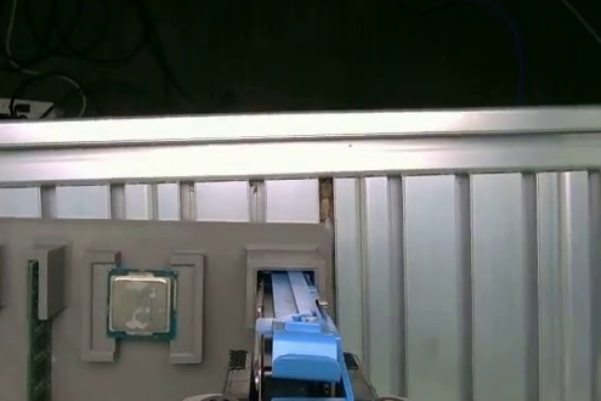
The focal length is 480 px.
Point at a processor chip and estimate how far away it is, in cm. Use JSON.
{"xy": [142, 303], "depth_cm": 25.6}
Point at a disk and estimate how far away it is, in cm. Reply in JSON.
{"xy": [306, 355], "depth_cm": 12.9}
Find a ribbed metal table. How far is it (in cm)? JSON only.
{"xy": [486, 254], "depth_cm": 28.3}
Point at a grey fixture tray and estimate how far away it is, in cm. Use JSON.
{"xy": [208, 241], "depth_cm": 26.8}
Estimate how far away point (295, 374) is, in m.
0.127
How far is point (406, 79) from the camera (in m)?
1.126
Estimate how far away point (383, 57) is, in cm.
112.3
